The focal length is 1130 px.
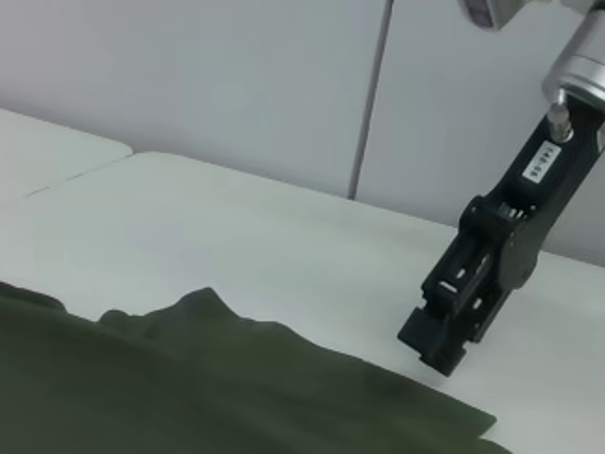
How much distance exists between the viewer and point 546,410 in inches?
22.99

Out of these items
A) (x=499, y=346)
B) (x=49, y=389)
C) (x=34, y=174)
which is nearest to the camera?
(x=49, y=389)

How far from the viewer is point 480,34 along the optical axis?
2.639 ft

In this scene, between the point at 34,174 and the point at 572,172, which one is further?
the point at 34,174

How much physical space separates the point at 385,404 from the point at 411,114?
1.120 feet

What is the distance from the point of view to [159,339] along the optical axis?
0.565 meters

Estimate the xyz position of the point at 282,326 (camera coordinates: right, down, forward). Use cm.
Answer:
(-1.1, 5.3, 61.0)

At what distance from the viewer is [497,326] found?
68.1 centimetres

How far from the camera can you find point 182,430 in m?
0.489

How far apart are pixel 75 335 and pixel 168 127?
0.374 m

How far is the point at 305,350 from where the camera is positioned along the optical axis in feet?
1.912

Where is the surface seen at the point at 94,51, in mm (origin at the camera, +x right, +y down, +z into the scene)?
(-167, -142, 907)

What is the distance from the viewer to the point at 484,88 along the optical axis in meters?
0.815

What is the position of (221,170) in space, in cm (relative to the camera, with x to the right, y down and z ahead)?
(-6.3, -4.4, 88.1)

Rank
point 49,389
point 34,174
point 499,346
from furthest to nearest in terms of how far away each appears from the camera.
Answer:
point 34,174
point 499,346
point 49,389

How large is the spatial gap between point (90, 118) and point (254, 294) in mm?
330

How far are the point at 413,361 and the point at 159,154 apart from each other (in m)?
0.360

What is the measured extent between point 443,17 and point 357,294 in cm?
23.5

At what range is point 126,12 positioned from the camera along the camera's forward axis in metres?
0.888

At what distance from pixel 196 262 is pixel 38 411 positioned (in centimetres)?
21.7

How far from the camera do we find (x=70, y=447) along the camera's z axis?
0.463 metres

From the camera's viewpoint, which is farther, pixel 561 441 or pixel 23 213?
pixel 23 213

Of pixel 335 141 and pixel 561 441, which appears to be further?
pixel 335 141
